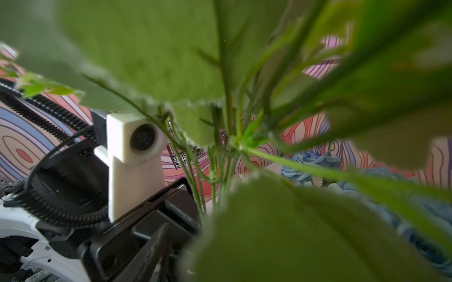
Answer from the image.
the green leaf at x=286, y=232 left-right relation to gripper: Right.
